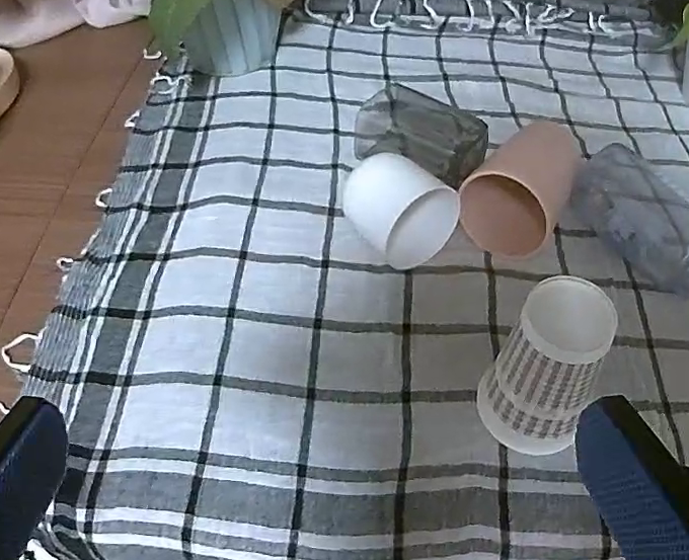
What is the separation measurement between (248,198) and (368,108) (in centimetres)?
15.2

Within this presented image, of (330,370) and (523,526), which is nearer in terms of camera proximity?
(523,526)

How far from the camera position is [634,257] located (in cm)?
43.5

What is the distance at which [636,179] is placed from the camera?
0.425 meters

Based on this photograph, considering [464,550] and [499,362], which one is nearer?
[464,550]

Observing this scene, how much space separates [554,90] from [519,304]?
296mm

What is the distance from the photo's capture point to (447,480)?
346 mm

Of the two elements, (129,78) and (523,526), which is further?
(129,78)

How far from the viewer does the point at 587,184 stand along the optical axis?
0.445 m

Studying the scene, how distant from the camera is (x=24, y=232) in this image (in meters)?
0.474

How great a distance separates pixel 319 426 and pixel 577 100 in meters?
0.440

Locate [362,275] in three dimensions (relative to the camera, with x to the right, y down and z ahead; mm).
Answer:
(13, -3, 445)

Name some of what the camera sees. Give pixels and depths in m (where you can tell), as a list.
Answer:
- clear bluish tumbler [648, 216]
- smoky grey glass [418, 136]
- pink cup [517, 190]: 0.435 m
- white cup [399, 210]: 0.405 m
- checked cloth [248, 347]: 0.404 m

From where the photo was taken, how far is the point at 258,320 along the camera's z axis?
41.9cm

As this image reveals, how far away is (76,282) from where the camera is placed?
435mm

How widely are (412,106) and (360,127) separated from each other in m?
0.066

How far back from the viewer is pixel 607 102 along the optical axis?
0.600 metres

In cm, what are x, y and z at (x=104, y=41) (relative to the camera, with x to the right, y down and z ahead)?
(-29.6, -29.1, 68.9)
